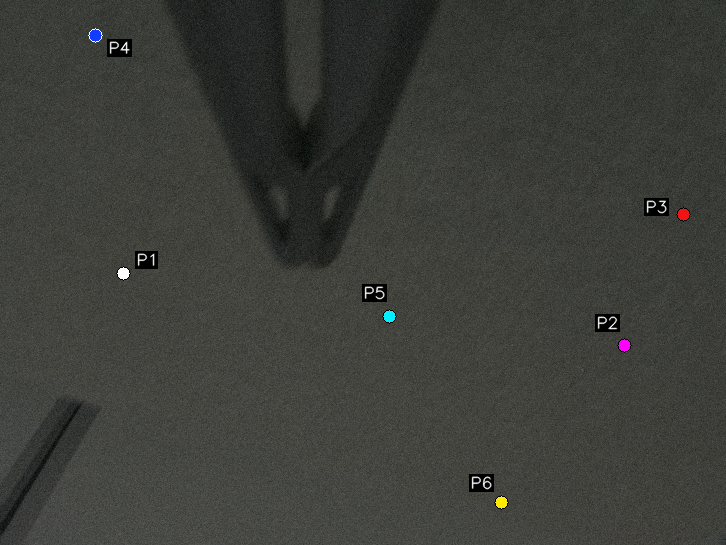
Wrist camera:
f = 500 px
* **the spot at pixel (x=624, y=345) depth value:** 218mm.
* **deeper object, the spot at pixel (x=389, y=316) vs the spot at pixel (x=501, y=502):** The spot at pixel (x=501, y=502).
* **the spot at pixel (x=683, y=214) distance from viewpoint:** 173mm.
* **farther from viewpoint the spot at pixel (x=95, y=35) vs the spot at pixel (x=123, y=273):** The spot at pixel (x=123, y=273).
